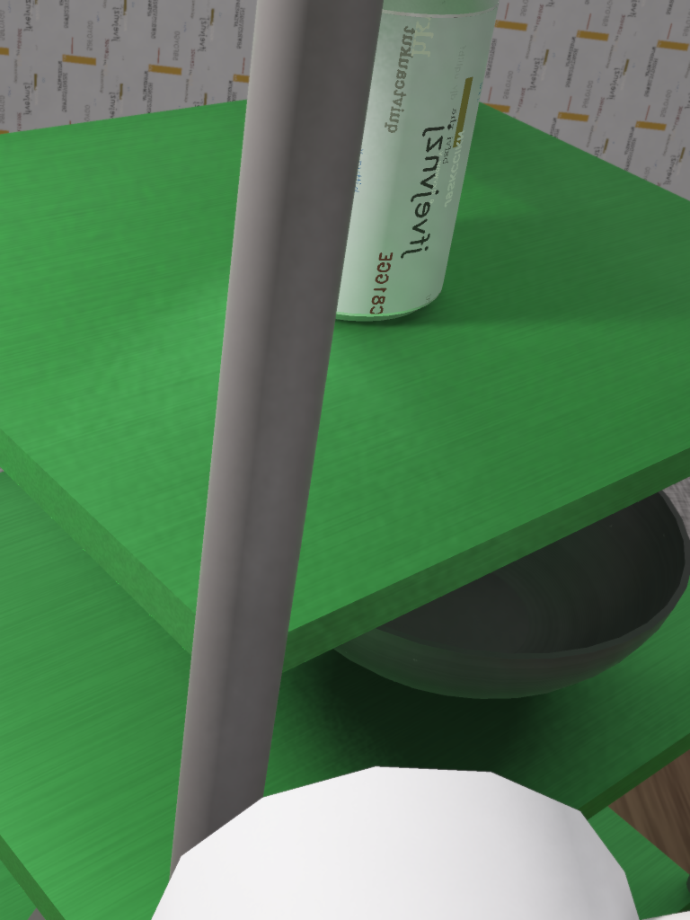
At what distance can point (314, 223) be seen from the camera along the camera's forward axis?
0.783 feet

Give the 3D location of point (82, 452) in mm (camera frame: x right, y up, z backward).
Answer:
(-73, 2, -368)

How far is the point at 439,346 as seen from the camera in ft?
1.48

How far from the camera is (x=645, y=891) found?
0.70 m

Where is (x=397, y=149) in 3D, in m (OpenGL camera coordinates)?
(0.017, 0.098, -0.419)

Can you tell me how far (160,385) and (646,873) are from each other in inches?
17.77

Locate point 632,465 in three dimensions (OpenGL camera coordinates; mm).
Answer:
(87, -2, -403)

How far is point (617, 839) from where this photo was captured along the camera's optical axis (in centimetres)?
73.1

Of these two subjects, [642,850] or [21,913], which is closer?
[21,913]

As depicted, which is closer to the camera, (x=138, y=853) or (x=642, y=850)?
(x=138, y=853)

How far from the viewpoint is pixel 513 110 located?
2.52 meters

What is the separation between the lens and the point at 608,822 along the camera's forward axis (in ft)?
2.43

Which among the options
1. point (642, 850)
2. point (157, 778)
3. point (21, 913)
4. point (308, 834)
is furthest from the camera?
point (642, 850)

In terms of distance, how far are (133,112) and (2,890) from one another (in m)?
2.02

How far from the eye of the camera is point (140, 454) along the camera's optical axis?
372 millimetres

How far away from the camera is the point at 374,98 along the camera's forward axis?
40.9 cm

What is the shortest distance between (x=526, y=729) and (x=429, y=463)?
0.655 ft

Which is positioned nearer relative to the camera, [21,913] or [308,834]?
[308,834]

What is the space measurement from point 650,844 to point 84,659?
356 mm

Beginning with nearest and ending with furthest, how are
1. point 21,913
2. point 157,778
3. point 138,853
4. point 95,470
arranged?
point 95,470 → point 138,853 → point 157,778 → point 21,913

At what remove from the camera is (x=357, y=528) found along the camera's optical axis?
0.36 meters

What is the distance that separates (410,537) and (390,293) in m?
0.12

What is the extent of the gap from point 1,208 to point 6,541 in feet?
0.56
